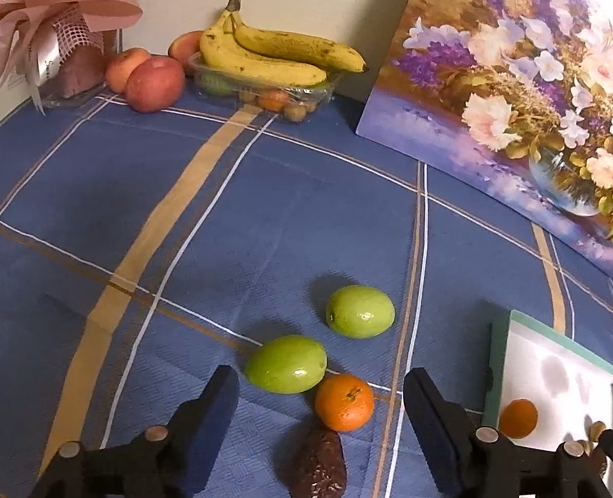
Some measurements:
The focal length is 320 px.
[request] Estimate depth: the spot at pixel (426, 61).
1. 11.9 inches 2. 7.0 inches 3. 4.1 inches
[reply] 1.
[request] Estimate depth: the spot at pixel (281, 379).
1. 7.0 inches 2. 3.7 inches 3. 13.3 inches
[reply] 1.
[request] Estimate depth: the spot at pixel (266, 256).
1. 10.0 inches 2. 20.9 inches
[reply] 1.
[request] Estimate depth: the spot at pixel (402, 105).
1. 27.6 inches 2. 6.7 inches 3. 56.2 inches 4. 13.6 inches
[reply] 4.
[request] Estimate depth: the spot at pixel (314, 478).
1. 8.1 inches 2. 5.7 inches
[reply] 2.
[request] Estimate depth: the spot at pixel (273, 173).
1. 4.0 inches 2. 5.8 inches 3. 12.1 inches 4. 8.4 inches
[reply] 3.
